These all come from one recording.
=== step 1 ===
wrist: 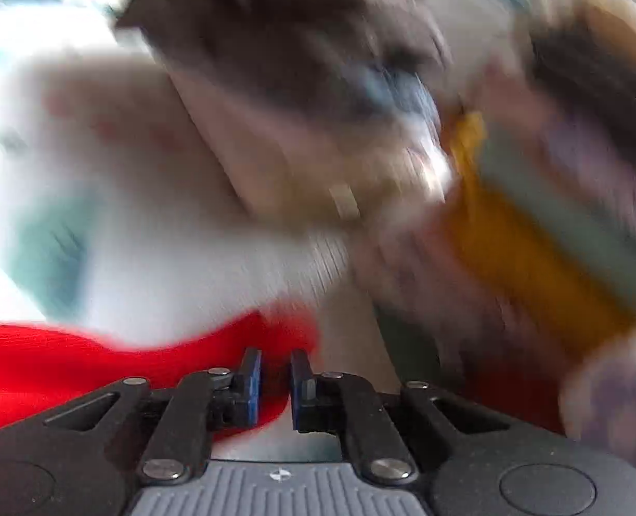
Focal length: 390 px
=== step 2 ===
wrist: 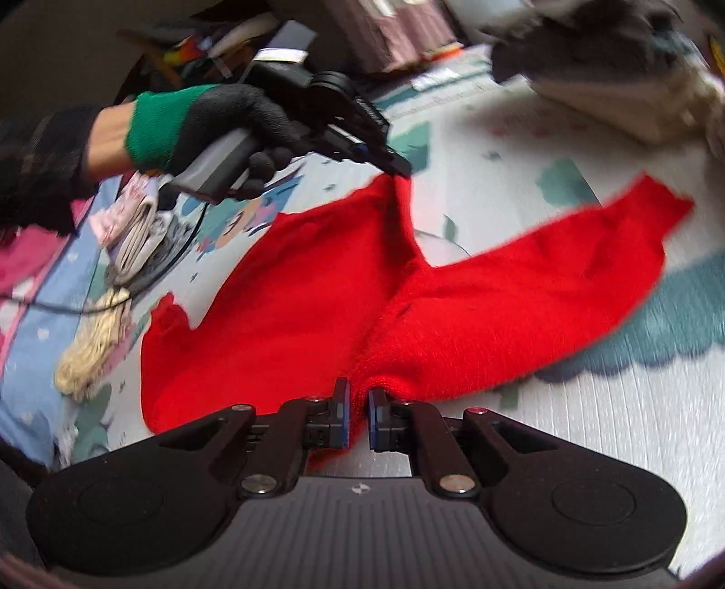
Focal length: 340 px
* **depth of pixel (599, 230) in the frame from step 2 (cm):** 21
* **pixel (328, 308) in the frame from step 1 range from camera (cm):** 23
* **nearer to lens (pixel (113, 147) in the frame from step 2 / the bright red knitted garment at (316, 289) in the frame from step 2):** pixel (113, 147) in the frame from step 2
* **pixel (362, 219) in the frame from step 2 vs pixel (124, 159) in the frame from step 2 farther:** pixel (362, 219) in the frame from step 2
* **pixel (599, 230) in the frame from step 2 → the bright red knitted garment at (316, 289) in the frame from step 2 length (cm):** 26
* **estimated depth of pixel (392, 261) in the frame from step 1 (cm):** 26
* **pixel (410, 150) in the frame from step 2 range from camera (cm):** 47
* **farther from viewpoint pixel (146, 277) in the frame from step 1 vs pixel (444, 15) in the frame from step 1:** pixel (444, 15) in the frame from step 1
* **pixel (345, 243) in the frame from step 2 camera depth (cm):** 36
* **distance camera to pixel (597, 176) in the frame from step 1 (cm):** 16
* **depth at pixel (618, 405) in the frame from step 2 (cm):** 14
